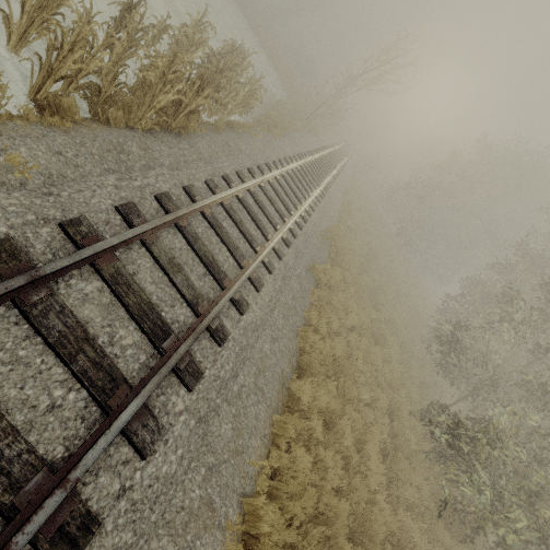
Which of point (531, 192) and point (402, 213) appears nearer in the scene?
point (531, 192)

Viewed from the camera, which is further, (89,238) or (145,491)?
(89,238)

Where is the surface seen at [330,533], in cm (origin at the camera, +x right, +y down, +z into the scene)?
(82, 389, 545)

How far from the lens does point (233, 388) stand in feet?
17.0

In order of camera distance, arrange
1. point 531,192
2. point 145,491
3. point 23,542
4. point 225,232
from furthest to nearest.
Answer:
point 531,192
point 225,232
point 145,491
point 23,542

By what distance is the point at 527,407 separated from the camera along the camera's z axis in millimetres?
12205

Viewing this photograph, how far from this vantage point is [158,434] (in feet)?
11.7

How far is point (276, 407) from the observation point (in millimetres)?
6051

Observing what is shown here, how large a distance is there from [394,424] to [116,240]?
32.5ft

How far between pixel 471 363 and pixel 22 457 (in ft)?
51.0

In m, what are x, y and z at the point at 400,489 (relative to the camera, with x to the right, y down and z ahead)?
(3.03, 5.21, 8.88)

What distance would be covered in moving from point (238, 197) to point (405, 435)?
27.6 ft

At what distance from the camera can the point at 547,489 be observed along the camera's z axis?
9.60 metres

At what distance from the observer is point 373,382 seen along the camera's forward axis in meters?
11.3

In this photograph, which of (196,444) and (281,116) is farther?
(281,116)

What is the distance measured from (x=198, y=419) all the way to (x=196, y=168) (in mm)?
5288

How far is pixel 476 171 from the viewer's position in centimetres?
3225

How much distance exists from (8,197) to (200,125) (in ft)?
25.3

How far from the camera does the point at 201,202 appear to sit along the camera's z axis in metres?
6.33

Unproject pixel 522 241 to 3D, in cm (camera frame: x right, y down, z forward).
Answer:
(1341, -188, 2001)

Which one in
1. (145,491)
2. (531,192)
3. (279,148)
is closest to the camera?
(145,491)
